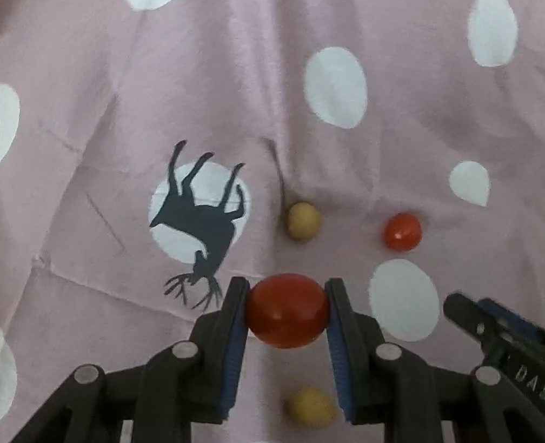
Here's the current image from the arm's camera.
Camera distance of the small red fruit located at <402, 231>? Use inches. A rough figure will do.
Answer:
10
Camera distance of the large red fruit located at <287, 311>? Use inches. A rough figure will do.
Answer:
4
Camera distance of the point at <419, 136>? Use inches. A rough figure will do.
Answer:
11
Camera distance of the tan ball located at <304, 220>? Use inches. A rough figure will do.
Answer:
9
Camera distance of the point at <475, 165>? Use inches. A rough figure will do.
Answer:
12
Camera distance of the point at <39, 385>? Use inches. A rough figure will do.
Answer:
5
